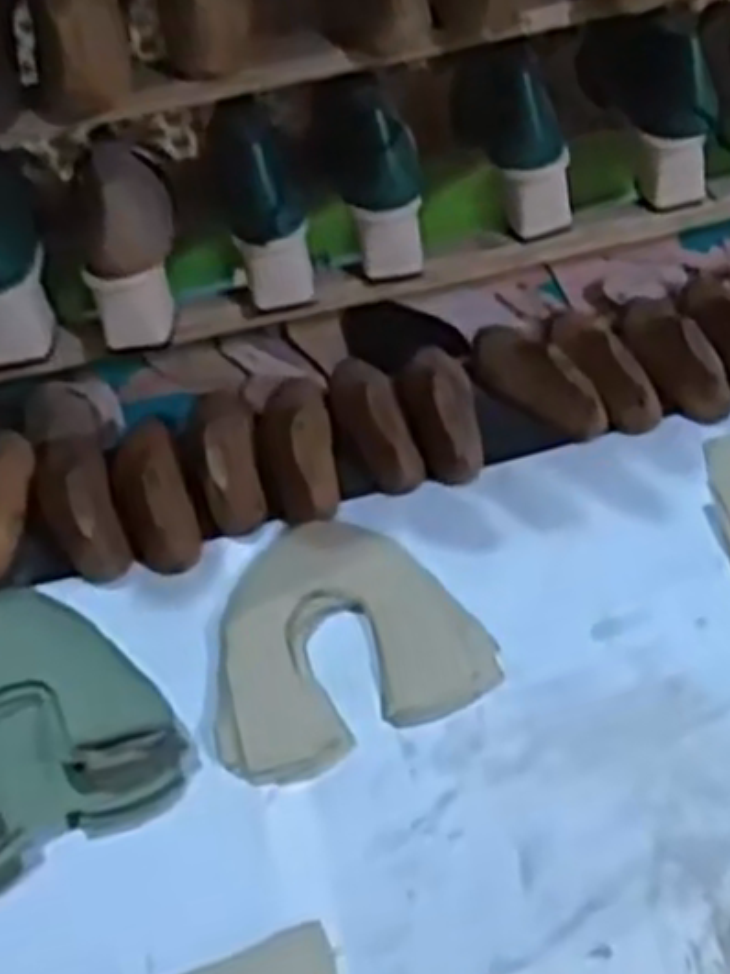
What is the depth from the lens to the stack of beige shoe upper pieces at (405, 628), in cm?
80.3
